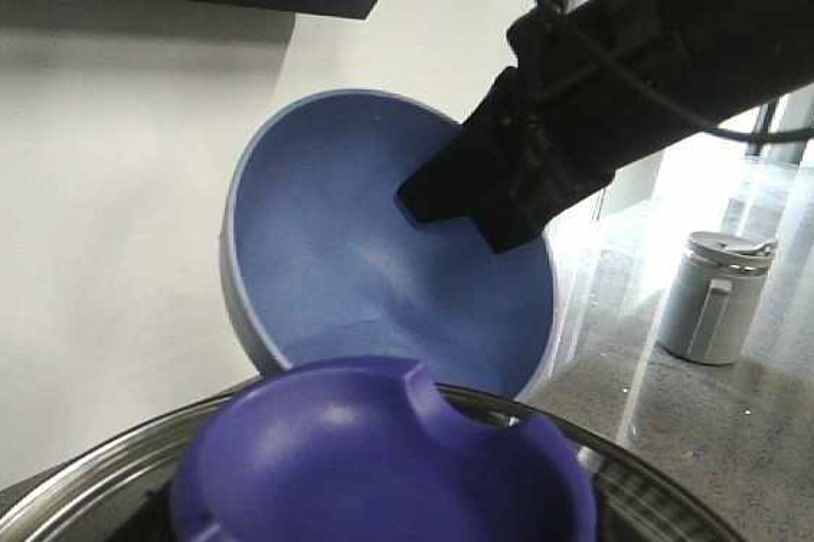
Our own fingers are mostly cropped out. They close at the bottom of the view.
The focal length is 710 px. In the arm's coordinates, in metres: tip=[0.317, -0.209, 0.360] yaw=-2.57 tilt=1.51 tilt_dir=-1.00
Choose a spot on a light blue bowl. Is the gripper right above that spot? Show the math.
Light blue bowl: at (355, 247)
Spot straight below the gripper: (380, 519)
Error right in the image ≈ -0.007 m
Error up in the image ≈ 0.232 m
Image right, in the arm's axes = (cos(yaw), sin(yaw)) = (cos(-2.57), sin(-2.57)) = (-0.841, -0.541)
Image up, in the arm's axes = (-sin(yaw), cos(yaw)) = (0.541, -0.841)
Move = error right × image right + error up × image up = -0.007 × (-0.841, -0.541) + 0.232 × (0.541, -0.841) = (0.131, -0.191) m
Target = tip + move = (0.317, -0.209) + (0.131, -0.191) = (0.448, -0.400) m
Length of the move = √(0.131² + (-0.191)²) = 0.232 m
Lined up (within 0.02 m)? 0.232 ≥ 0.02, so no
